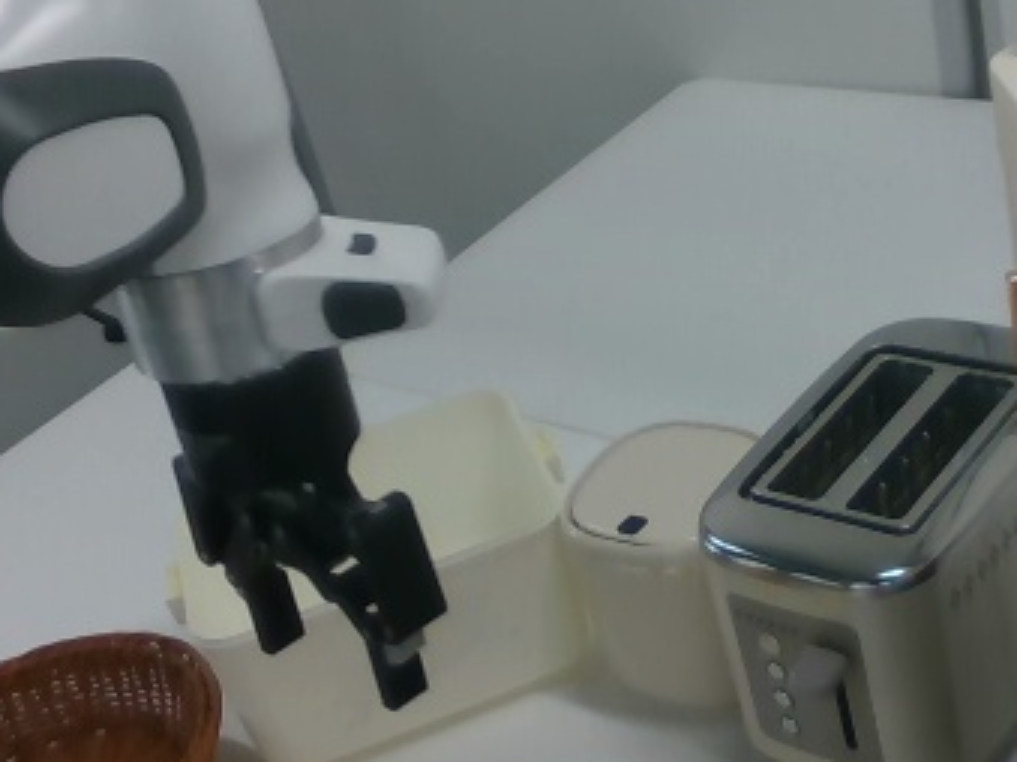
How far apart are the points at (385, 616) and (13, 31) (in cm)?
27.2
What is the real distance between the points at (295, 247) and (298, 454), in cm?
8.7
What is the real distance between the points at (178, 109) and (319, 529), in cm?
19.2
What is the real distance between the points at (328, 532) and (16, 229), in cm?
20.3
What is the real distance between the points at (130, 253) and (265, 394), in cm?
10.1
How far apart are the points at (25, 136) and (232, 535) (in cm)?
25.0
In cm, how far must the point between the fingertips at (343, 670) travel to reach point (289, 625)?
4.4
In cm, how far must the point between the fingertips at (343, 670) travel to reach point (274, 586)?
5.3
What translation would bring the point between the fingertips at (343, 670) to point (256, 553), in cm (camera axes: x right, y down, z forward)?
-3.7, -5.4, -1.2
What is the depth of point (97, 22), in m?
0.64
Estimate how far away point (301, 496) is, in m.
0.76
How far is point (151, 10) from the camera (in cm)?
65.1
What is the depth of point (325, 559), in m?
0.77
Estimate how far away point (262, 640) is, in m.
0.85
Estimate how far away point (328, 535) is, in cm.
75.9
